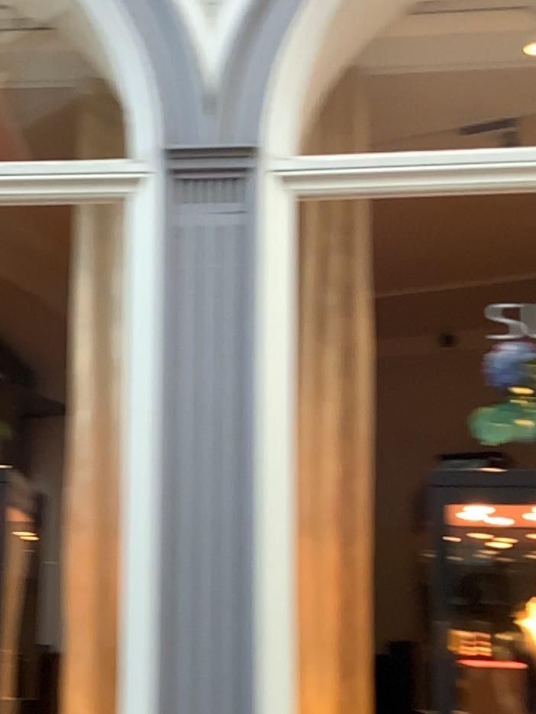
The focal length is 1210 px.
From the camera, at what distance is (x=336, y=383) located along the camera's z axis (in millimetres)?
3382

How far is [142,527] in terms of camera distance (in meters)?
3.24

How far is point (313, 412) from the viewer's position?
133 inches

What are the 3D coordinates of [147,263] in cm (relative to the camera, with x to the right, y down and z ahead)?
(-34, -26, 343)

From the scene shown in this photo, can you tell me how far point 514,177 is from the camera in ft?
11.6

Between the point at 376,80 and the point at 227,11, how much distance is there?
113 centimetres

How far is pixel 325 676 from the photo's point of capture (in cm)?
321

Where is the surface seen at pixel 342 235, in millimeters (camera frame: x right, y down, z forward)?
(209, -344, 3518)

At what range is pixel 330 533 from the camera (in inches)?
129

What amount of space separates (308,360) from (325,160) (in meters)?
0.58

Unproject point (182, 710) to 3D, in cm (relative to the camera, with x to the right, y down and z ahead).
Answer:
(-23, 94, 317)

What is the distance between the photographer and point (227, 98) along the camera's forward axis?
3.61 meters

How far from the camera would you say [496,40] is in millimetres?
4483

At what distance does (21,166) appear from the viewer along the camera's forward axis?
3.60 metres
